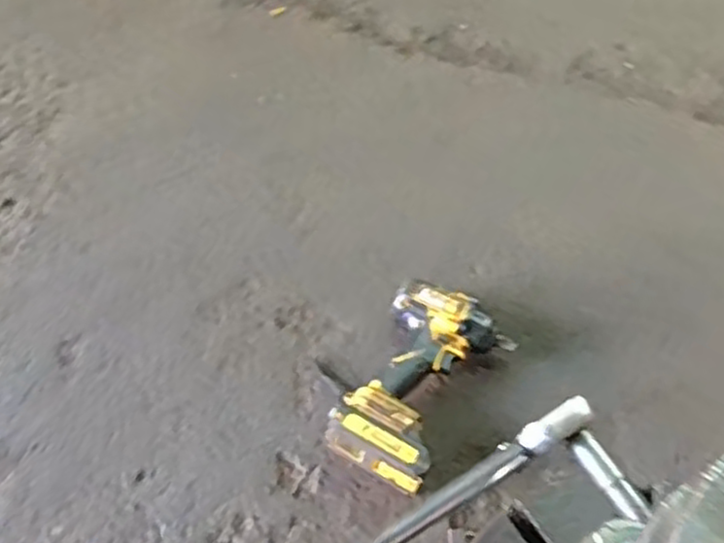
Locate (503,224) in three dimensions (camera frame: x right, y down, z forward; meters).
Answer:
(0.198, -0.065, 1.043)

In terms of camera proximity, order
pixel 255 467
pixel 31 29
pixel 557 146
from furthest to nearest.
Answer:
pixel 31 29
pixel 557 146
pixel 255 467

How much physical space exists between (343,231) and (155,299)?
0.873 feet

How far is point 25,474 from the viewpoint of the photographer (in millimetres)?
845

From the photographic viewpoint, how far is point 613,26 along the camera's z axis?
4.308 ft

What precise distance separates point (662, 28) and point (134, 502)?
117.8cm

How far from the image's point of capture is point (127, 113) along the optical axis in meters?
1.120

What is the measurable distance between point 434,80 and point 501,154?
7.01 inches

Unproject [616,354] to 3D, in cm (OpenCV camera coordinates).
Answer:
(31.7, 10.3, 93.1)

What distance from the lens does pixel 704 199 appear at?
102.4cm

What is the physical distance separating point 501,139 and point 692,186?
0.273m

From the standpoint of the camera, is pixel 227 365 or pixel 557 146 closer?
pixel 227 365

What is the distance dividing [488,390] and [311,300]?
9.87 inches

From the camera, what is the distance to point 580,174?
3.531 ft

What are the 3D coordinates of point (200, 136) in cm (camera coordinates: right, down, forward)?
(-23.6, -19.8, 109.6)

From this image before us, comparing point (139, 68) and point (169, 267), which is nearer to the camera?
point (169, 267)

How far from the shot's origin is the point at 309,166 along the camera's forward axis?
42.55 inches

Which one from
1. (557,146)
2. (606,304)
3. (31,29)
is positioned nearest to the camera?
(606,304)

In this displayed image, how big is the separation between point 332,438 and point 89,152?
0.576 meters

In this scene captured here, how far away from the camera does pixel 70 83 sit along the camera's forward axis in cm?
114.8

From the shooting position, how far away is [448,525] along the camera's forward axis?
0.814 m

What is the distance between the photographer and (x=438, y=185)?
42.17 inches

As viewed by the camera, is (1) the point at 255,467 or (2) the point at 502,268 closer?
(1) the point at 255,467
